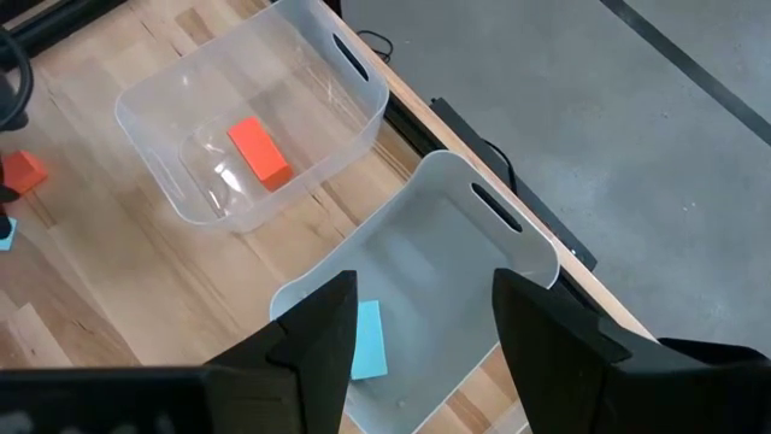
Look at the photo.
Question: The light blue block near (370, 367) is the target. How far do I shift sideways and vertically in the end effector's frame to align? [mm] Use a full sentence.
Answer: Aligning the claw with the light blue block near (370, 367) in the gripper's own frame takes 30 millimeters left and 172 millimeters down.

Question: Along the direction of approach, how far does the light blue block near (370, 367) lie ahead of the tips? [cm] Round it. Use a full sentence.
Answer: Moving straight along its axis, the tool tip reaches the level of the light blue block near (370, 367) after 16 centimeters.

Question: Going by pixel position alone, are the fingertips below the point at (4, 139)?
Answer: Yes.

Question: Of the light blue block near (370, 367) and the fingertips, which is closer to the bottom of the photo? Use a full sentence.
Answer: The light blue block near (370, 367) is nearer the bottom of the photo than the fingertips.

